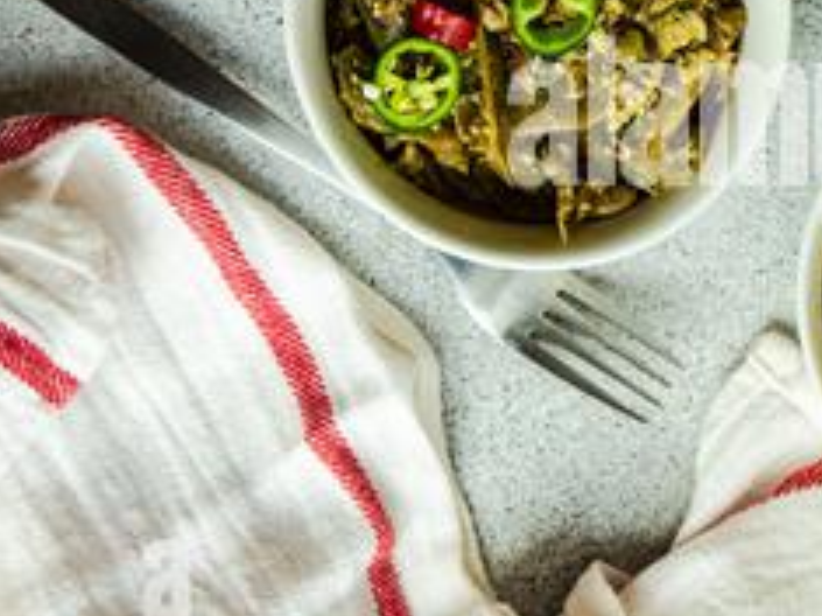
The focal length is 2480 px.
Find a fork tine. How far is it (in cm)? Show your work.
Location: (575, 379)
Endpoints: (515, 344), (645, 421)
Size in pixels = √((645 - 515)² + (421 - 344)²) = 151 px
Actual size ≈ 4.0 cm
Depth = focal length × actual size / size in pixels = 2480 × 4.0 / 151 = 65.7 cm
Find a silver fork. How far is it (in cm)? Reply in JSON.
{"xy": [487, 292], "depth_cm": 65.2}
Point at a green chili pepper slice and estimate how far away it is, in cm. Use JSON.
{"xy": [554, 1], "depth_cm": 58.9}
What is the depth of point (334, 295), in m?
0.657
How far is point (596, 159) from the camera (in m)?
0.604
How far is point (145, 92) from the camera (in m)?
0.666
